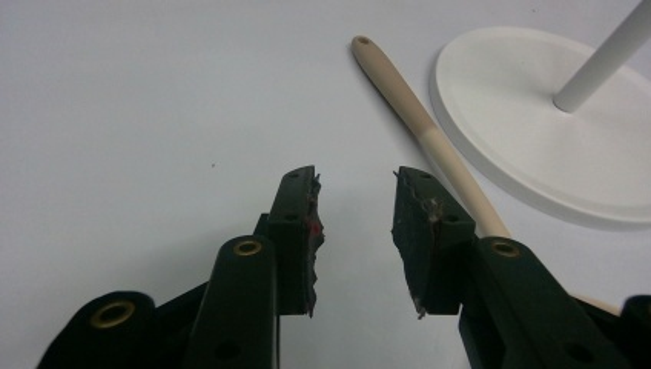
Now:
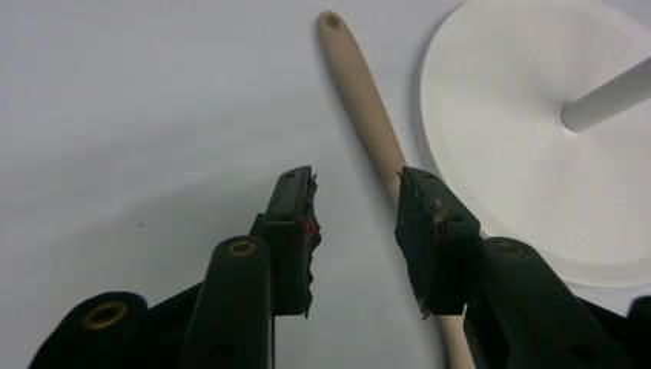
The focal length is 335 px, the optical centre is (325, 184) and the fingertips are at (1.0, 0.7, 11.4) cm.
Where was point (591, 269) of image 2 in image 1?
[605, 207]
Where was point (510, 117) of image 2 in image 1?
[512, 102]
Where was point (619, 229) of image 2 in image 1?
[625, 181]
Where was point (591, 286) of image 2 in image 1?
[606, 218]
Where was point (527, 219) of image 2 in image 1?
[544, 175]
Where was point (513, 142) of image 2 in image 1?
[518, 118]
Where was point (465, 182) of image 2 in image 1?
[488, 144]
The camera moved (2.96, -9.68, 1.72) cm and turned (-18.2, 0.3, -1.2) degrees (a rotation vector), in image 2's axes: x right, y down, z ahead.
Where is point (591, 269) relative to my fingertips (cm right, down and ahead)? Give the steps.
In image 1: (605, 207)
Lens distortion: small
With the camera's turn undone = (605, 207) rotated by (18.2, -0.3, 1.2) degrees = (610, 105)
Shift in y = 105 - 269 = -164 px
Pixels from centre = 105 - 184 = -79 px
Depth = (focal length * move down - pixels from centre * move ahead) / shift = (335 * (-9.68) - (-79) * 1.72) / (-164) = (-3242.8 - (-135.88)) / (-164) = -3106.92 / (-164) = 18.9 cm
Right of the camera ~ 15.2 cm
Down from the camera ~ 4.9 cm
Offset = (right, down, depth) - fingertips = (15.2, 4.9, 18.9) - (1.0, 0.7, 11.4) = (14.2, 4.2, 7.5) cm
Between the fingers? no
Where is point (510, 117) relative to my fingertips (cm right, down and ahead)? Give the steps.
In image 1: (512, 102)
Lens distortion: small
With the camera's turn undone = (512, 102) rotated by (18.2, -0.3, 1.2) degrees = (539, -20)
Shift in y = -20 - 117 = -137 px
Pixels from centre = -20 - 184 = -204 px
Depth = (focal length * move down - pixels from centre * move ahead) / shift = (335 * (-9.68) - (-204) * 1.72) / (-137) = (-3242.8 - (-350.88)) / (-137) = -2891.92 / (-137) = 21.1 cm
Right of the camera ~ 11.8 cm
Down from the camera ~ -4.3 cm
Offset = (right, down, depth) - fingertips = (11.8, -4.3, 21.1) - (1.0, 0.7, 11.4) = (10.8, -5.0, 9.7) cm
Between the fingers? no
